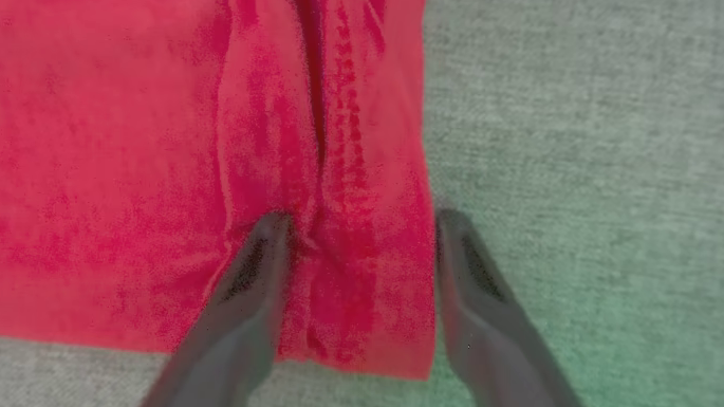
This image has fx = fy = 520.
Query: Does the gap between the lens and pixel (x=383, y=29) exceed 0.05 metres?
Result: yes
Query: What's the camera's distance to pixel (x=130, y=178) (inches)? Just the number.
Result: 4.0
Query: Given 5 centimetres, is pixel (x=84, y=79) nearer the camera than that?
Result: no
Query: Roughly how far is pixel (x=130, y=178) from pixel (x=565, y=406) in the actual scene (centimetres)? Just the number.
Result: 8.3
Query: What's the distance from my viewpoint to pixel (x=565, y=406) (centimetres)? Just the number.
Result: 7.2
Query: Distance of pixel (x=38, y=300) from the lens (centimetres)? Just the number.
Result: 10.5
